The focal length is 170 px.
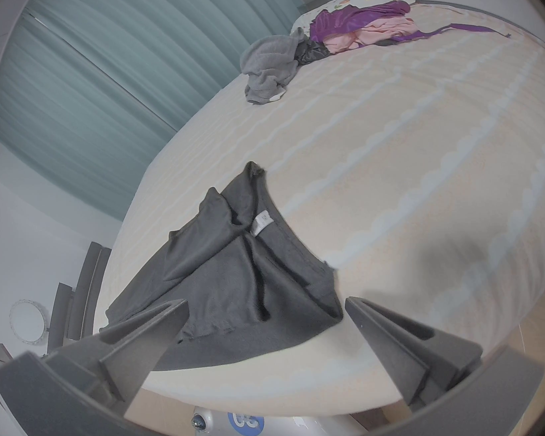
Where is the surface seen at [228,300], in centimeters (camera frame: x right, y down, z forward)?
(-4.3, 8.2, 15.9)

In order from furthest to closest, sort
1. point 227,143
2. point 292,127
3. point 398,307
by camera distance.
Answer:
point 227,143
point 292,127
point 398,307

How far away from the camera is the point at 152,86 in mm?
1014

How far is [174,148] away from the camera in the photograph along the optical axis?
2.703 ft

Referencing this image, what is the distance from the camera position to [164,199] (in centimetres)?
46.1

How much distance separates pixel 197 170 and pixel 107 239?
7.851 ft

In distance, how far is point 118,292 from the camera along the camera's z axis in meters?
0.397

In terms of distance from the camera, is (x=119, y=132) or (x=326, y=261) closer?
(x=326, y=261)

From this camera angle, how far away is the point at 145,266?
0.323 m

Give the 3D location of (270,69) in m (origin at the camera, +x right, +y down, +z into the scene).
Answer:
(0.000, -0.350, 0.326)

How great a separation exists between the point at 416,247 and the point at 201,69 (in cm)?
168.3

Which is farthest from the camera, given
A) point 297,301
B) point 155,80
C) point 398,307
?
point 155,80

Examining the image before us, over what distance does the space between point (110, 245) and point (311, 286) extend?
8.806ft

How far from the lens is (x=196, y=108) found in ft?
4.193

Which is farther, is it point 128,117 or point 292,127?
point 128,117

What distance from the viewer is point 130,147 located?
1.337 meters

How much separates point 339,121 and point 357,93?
0.070 metres

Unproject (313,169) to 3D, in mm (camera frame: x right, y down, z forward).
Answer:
(48, -56, 193)

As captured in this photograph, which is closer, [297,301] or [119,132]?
[297,301]

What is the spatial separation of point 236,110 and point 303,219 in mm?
463

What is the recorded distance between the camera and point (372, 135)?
6.56 inches

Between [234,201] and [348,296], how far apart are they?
17.4 centimetres

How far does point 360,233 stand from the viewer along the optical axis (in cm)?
13.4
